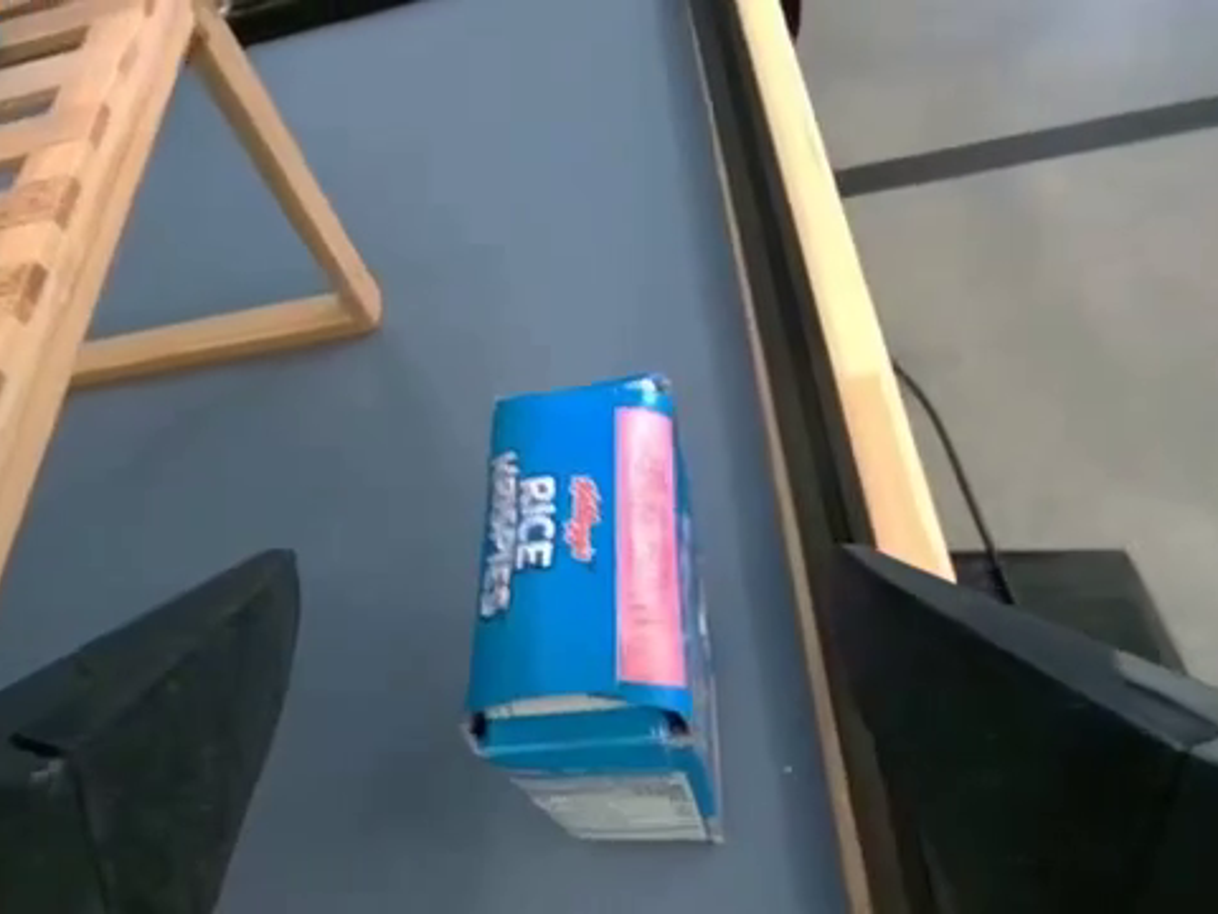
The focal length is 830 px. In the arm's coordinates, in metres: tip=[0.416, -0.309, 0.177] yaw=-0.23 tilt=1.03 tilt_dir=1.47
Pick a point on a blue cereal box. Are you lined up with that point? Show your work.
Blue cereal box: pixel (592, 663)
Spot straight below the gripper: (611, 686)
Gap right in the picture ~ -0.003 m
Gap up in the picture ~ 0.003 m
Picture right, in the arm's axes = (cos(yaw), sin(yaw)) = (cos(-0.23), sin(-0.23)) = (0.974, -0.228)
Picture up, in the arm's axes = (-sin(yaw), cos(yaw)) = (0.228, 0.974)
Move = gap right * picture right + gap up * picture up = -0.003 * (0.974, -0.228) + 0.003 * (0.228, 0.974) = (-0.002, 0.004) m
Goal = tip + move = (0.416, -0.309) + (-0.002, 0.004) = (0.414, -0.305) m
Length of the move = sqrt((-0.002)**2 + 0.004**2) = 0.004 m
Lined up (within 0.02 m)? 0.004 < 0.02, so yes
